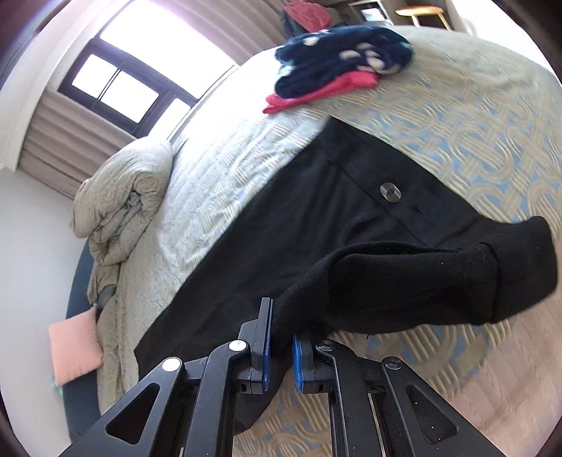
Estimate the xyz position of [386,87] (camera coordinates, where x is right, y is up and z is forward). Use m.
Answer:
(0.176, 0.268, 0.261)

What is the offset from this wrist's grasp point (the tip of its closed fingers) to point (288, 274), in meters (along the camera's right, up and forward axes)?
(0.006, 0.003, 0.126)

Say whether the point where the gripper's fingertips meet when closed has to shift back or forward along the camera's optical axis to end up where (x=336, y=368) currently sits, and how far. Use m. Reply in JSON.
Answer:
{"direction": "back", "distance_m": 0.068}

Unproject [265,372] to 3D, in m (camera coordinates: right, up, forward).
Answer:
(-0.006, -0.045, 0.067)

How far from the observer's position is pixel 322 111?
0.341m

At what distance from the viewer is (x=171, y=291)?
0.477 meters

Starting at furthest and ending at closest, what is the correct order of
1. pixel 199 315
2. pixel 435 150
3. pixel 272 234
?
pixel 199 315
pixel 272 234
pixel 435 150

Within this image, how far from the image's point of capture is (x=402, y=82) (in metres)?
0.244

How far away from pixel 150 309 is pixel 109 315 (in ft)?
1.710

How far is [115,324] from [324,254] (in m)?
1.030

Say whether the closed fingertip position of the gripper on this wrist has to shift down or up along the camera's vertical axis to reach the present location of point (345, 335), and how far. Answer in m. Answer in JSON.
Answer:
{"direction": "down", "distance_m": 0.050}

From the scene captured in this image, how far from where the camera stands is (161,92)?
5.321 ft

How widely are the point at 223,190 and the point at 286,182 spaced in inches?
8.35

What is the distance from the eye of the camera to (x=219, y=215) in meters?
0.436

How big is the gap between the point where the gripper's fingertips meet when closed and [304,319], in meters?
0.036

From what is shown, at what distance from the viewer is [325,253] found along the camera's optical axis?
0.231 m

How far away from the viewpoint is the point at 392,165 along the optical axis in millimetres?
208

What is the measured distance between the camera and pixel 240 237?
13.33 inches

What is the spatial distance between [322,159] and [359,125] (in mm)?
85

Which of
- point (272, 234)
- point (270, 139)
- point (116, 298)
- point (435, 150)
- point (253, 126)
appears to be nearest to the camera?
point (435, 150)

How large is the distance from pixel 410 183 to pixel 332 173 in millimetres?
104

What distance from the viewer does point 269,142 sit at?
0.416m

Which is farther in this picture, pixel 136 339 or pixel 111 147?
pixel 111 147

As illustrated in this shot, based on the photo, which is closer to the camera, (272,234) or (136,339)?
(272,234)

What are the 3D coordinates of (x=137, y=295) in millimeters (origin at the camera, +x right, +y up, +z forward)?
(-548, -186, 673)

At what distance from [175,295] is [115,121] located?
2.391 metres

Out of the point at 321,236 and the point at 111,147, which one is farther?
the point at 111,147
